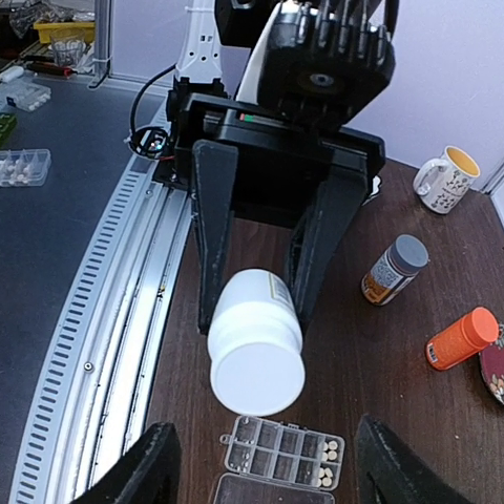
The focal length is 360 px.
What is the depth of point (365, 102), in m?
0.10
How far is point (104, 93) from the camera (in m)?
0.64
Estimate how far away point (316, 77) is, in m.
0.09
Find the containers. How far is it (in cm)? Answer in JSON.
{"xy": [284, 455], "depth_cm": 34.8}
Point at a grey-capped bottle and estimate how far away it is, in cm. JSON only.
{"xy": [394, 269], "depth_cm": 43.8}
